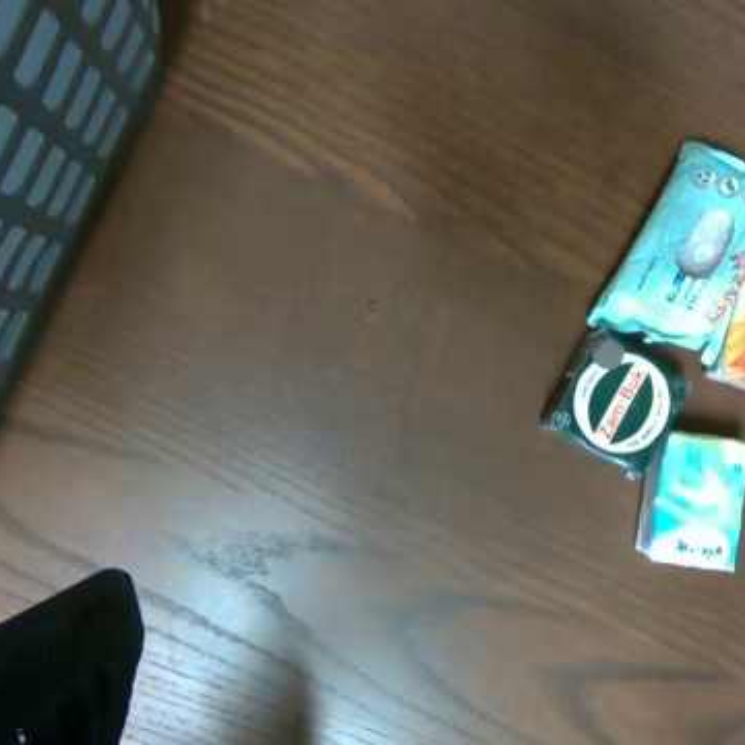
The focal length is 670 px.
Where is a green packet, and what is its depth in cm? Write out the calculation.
Location: (621, 394)
Endpoints: (565, 372), (666, 432)
Span in the image = √((666 − 565)² + (432 − 372)²) = 117 px
Actual span ≈ 6.7 cm
Depth = focal length × actual span / span in the image = 670 × 6.7 / 117 = 38.4 cm
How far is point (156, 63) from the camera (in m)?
0.34
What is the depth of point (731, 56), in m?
0.41
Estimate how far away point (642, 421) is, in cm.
37.9
